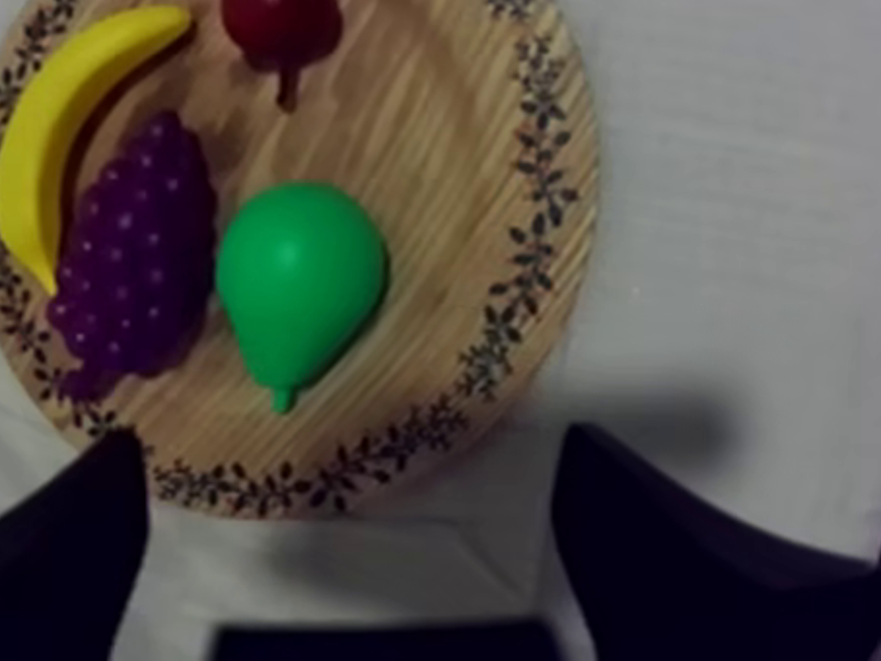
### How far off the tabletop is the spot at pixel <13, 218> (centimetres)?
3.5cm.

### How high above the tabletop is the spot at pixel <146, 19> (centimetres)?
2.5cm.

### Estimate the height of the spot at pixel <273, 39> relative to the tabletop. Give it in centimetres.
3.1cm.

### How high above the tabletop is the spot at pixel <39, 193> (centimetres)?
3.2cm.

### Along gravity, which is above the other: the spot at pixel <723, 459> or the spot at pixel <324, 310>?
The spot at pixel <324, 310>.

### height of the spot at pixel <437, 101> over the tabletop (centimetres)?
0.0cm.

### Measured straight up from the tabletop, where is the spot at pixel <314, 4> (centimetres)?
3.0cm.

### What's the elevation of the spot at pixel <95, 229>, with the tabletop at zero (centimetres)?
5.0cm.

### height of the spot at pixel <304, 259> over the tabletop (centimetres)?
5.6cm.

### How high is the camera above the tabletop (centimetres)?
32.9cm.

